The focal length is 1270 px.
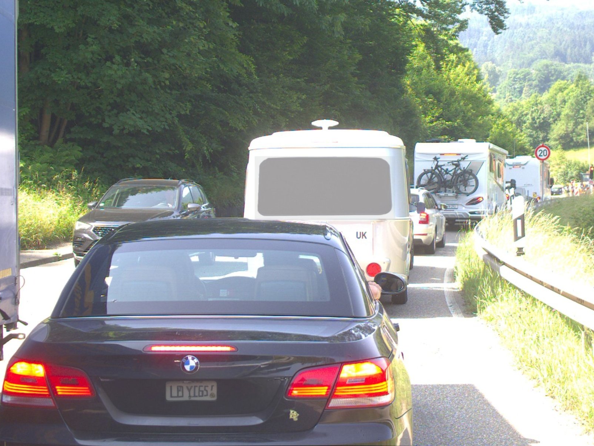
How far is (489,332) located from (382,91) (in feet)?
171

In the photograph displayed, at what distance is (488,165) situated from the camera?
3874 centimetres

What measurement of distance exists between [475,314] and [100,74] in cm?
2088

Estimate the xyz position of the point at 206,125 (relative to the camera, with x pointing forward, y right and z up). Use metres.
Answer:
(39.14, -2.79, 2.99)

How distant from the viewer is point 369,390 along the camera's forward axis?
4.77 metres

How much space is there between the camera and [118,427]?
473cm

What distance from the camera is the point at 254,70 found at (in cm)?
3699

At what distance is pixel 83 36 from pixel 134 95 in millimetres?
2169

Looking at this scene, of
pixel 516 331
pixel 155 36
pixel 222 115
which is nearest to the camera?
pixel 516 331

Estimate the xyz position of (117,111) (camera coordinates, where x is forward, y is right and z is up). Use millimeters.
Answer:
(34714, -4899, 3011)

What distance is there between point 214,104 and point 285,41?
23.5 feet

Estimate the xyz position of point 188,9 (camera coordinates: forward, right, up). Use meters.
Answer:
(36.63, -3.12, 6.11)

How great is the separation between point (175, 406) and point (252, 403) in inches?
11.3

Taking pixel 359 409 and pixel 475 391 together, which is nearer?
pixel 359 409

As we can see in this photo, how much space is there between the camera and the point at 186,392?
4.72 meters

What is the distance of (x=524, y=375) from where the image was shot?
10.4m

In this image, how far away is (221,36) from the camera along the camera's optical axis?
38.5 m

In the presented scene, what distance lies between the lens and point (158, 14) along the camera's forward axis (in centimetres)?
3401

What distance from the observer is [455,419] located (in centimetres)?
849

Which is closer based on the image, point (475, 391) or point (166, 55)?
point (475, 391)

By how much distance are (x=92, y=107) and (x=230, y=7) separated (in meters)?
5.41

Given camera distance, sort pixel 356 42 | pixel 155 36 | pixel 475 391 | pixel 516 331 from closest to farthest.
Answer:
pixel 475 391 → pixel 516 331 → pixel 155 36 → pixel 356 42

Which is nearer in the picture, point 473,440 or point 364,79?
point 473,440
